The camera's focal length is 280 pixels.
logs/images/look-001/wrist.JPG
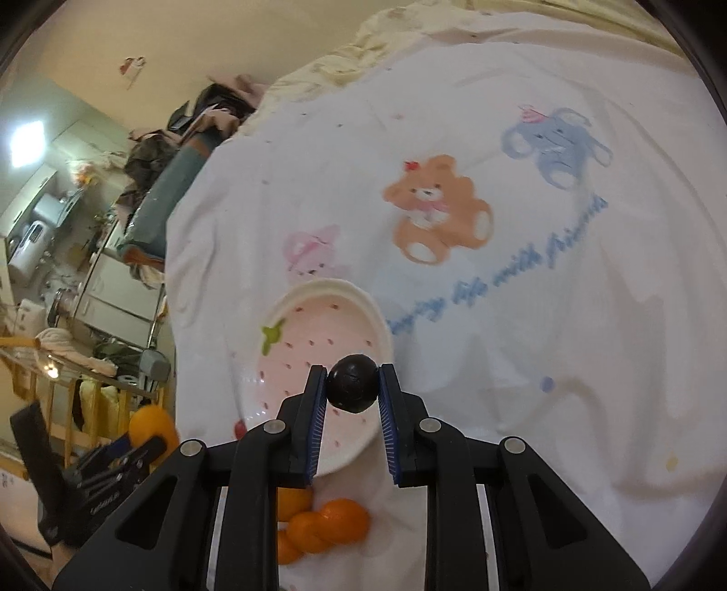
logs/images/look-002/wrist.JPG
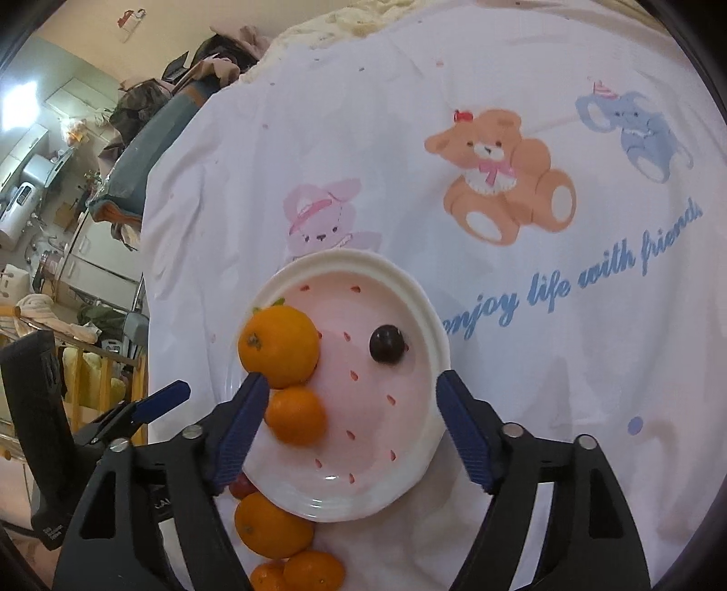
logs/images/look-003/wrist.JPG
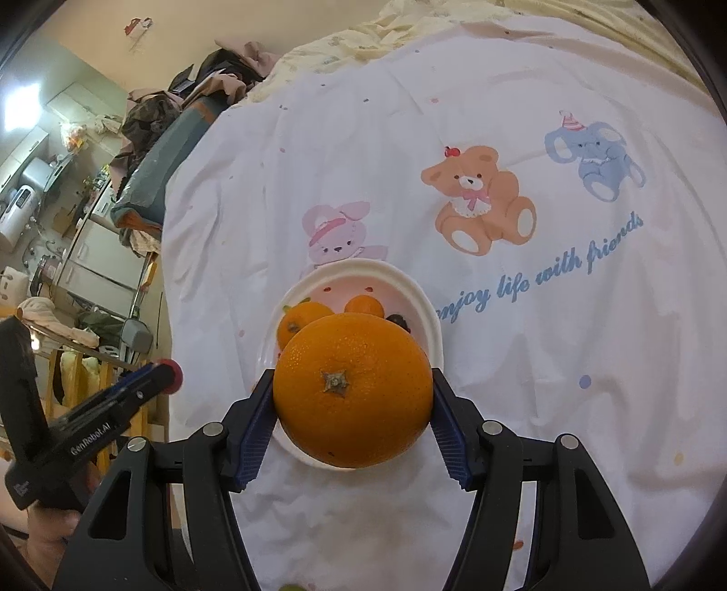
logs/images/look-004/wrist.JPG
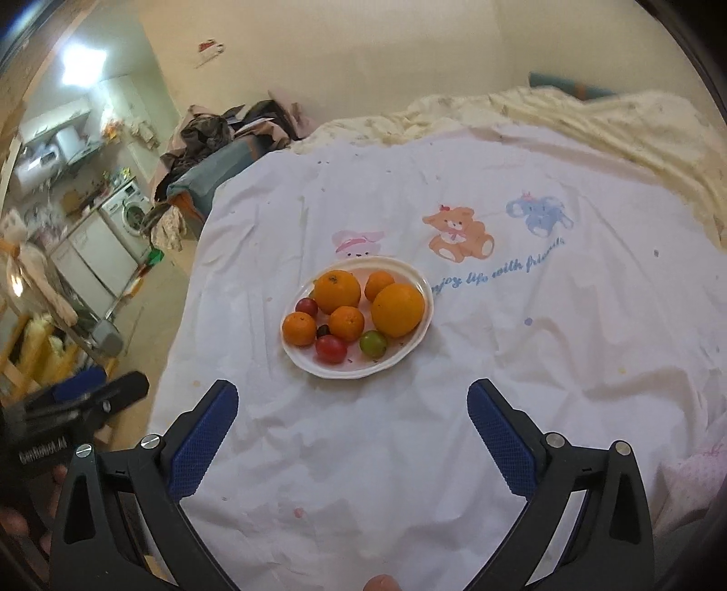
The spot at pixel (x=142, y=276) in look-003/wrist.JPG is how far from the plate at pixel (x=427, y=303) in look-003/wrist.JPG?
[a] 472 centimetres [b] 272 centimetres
b
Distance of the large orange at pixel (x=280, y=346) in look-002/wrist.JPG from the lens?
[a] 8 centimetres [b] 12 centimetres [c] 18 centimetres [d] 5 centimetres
c
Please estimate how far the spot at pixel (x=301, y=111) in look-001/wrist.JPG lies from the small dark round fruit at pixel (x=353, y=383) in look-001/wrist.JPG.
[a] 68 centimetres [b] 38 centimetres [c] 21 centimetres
a
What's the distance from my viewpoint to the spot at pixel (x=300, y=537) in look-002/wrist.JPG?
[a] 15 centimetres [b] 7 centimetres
a
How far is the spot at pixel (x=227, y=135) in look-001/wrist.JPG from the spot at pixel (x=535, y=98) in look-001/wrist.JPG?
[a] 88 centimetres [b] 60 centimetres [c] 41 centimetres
a
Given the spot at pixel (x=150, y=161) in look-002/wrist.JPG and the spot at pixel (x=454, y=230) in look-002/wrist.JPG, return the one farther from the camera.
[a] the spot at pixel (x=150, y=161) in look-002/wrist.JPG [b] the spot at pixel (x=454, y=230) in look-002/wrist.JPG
a
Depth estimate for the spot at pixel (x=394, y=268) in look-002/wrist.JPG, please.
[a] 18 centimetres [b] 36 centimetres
a
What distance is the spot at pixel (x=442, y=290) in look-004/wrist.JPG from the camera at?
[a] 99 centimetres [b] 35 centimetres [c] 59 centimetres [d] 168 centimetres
b
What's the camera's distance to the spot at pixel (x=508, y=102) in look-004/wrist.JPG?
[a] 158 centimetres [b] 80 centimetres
b
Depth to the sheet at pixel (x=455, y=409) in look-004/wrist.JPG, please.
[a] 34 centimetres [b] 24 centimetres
b
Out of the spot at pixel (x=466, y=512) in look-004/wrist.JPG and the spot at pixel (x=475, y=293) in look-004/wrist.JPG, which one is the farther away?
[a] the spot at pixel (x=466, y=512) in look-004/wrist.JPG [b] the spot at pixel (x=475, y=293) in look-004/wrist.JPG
b
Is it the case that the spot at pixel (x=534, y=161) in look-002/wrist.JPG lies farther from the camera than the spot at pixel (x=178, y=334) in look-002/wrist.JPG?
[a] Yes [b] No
b
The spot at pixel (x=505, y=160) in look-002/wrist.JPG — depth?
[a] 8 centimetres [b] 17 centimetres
b
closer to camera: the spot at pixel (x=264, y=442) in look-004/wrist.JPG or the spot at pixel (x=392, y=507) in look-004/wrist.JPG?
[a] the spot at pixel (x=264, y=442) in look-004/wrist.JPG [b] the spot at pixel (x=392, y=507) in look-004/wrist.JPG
b
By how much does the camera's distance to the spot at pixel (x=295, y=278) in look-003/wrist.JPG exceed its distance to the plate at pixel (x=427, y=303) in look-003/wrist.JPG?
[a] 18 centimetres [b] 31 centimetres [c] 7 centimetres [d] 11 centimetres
d
